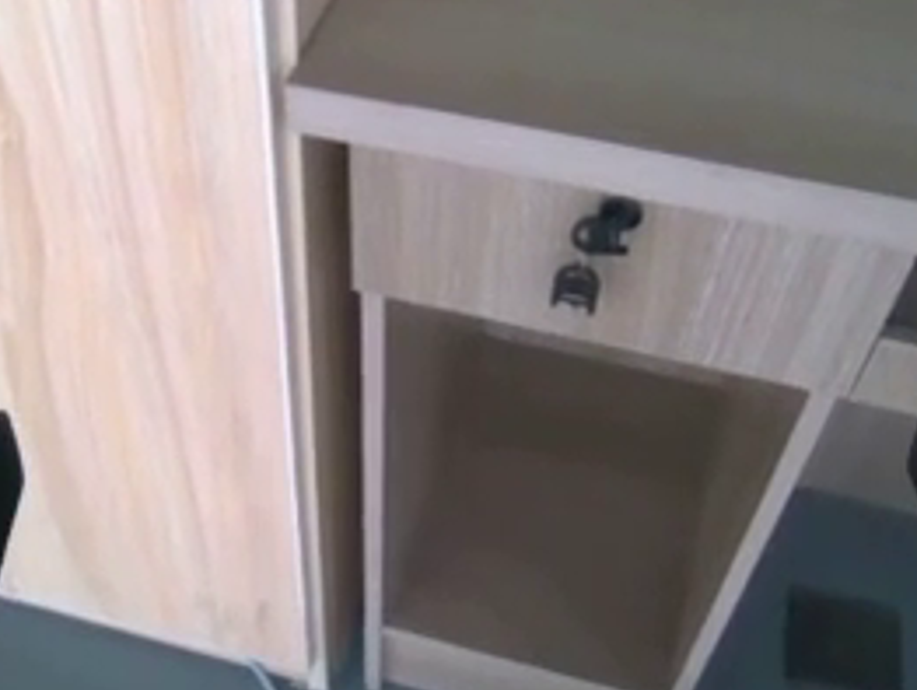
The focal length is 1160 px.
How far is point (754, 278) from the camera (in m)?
0.626
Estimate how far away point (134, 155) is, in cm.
64.9
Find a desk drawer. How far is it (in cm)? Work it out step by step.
Location: (747, 299)
Edges: (356, 223), (878, 324)
Size in pixels = sqrt((878 - 356)^2 + (324 - 223)^2) = 532 px
True size: about 29.5 cm
Depth = focal length * true size / size in pixels = 1160 * 29.5 / 532 = 64.3 cm
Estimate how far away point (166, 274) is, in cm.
71.7
